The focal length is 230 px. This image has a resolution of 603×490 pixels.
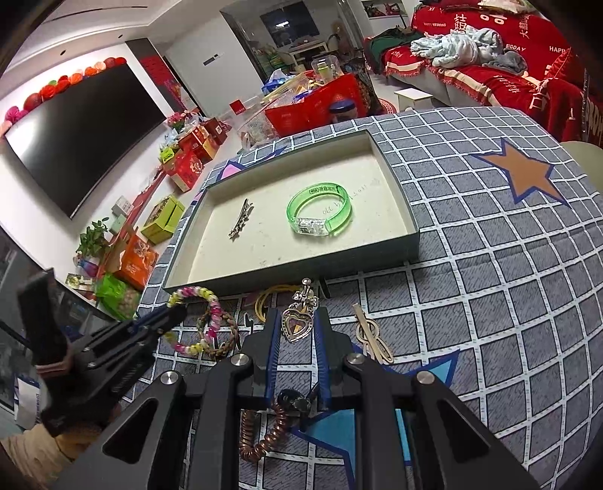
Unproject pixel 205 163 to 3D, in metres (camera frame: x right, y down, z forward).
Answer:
(-1.027, -1.074, 2.357)

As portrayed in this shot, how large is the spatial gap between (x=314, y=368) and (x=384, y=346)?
59mm

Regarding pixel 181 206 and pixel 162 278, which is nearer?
pixel 162 278

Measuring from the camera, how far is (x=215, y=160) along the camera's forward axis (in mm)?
2314

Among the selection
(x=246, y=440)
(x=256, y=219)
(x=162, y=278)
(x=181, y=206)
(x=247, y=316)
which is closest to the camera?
(x=246, y=440)

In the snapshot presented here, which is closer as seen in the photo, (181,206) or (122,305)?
(122,305)

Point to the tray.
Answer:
[302, 273]

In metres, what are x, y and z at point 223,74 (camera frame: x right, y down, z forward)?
(-1.404, -3.608, 3.330)

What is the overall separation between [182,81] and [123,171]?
314.1 centimetres

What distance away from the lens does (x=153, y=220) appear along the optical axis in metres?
1.58

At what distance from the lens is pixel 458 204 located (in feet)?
0.66

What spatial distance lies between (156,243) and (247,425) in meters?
1.92

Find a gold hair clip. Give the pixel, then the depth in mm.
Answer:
(373,336), 169 mm

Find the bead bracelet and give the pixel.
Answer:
(214, 321)

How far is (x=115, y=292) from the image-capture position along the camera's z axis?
1137mm

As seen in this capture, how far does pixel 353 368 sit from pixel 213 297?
0.15 m

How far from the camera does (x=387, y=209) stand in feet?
0.77

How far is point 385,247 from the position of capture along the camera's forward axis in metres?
0.18

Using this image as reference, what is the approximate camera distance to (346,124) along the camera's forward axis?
15.45 inches

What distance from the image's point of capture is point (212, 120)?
2456mm

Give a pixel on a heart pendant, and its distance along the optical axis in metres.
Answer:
(296, 325), 0.130 metres

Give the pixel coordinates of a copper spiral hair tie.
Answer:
(263, 433)
